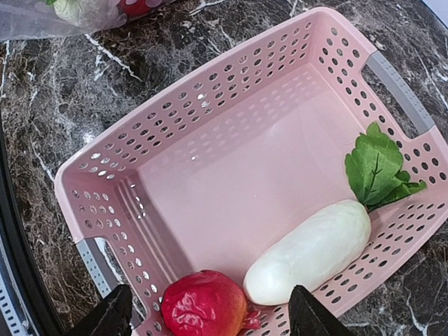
The white radish is placed, relative to the pink basket at (217, 166), to the right in this shot.
For the pink basket at (217, 166) versus the white radish in the camera frame, the vertical direction is up.
